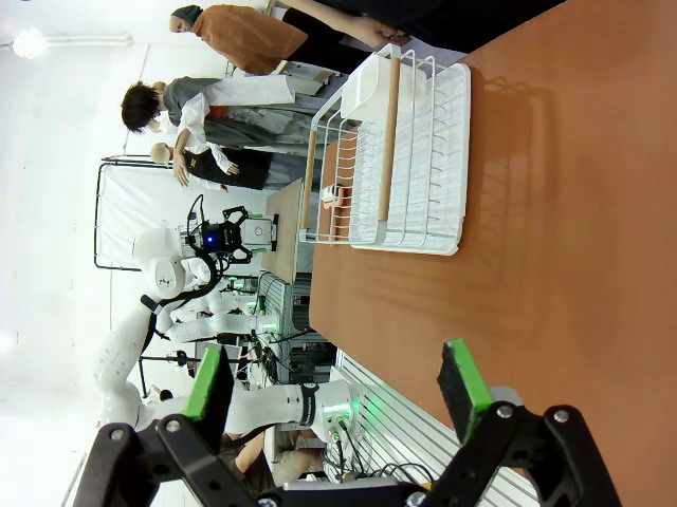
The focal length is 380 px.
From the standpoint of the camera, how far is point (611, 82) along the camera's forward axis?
316 mm

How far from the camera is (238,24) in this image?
1613mm

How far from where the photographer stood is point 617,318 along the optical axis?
31.2 centimetres

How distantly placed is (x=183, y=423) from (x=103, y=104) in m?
3.664

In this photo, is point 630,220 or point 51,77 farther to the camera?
point 51,77

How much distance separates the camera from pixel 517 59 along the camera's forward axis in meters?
0.465

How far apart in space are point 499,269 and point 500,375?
14.5 centimetres

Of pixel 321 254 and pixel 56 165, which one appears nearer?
pixel 321 254

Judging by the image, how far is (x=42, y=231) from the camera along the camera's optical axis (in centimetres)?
261.1

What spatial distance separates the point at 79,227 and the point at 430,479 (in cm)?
324.1

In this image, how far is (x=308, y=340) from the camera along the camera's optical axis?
231.6 cm

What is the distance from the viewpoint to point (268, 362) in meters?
2.280

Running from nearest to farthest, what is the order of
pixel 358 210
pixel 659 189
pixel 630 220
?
pixel 659 189 < pixel 630 220 < pixel 358 210

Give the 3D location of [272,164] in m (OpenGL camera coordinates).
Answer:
(-0.496, 0.719, -2.754)

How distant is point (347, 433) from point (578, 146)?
3.016 ft

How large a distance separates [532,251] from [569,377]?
16.4cm

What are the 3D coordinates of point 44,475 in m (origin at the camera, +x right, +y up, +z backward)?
(-2.442, -1.785, -2.110)

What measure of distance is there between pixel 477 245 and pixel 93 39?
3.891 meters

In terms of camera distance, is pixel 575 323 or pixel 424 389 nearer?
pixel 575 323

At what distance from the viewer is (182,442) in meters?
0.086

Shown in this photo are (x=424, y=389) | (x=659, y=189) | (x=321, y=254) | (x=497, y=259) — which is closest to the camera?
(x=659, y=189)

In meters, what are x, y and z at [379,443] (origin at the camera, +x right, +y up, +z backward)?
(0.100, -0.456, -0.881)

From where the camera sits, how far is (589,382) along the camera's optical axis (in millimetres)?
332
